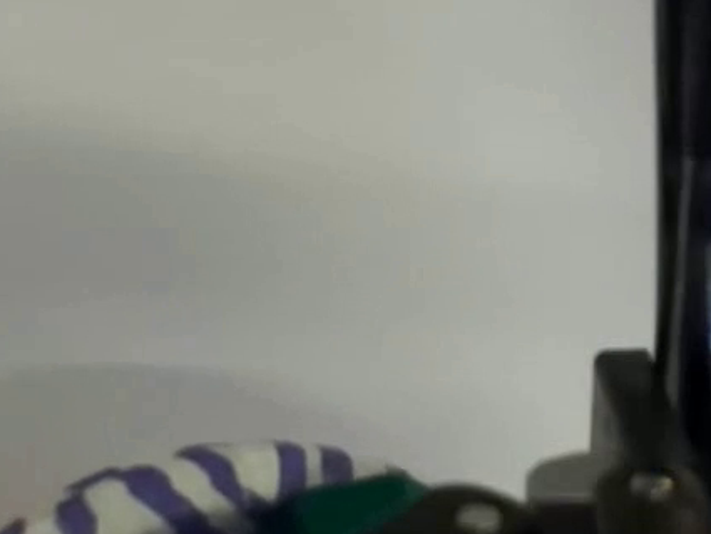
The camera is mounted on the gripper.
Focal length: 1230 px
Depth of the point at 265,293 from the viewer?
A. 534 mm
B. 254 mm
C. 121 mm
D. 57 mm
B
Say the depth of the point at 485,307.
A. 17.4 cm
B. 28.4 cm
B
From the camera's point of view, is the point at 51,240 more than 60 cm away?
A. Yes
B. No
B
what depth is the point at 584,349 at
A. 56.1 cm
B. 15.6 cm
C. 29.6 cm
C
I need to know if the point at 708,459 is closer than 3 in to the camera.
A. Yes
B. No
B
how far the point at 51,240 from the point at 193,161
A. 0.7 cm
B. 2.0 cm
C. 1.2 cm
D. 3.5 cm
D
